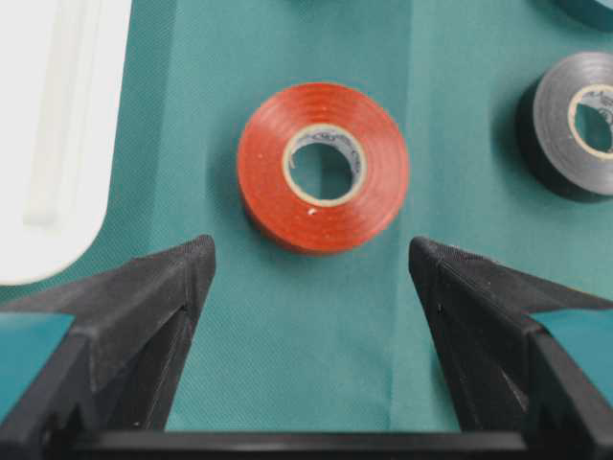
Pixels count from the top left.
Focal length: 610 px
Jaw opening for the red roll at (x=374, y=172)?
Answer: 74 mm
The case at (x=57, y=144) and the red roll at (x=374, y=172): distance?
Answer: 136 mm
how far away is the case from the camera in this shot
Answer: 261 mm
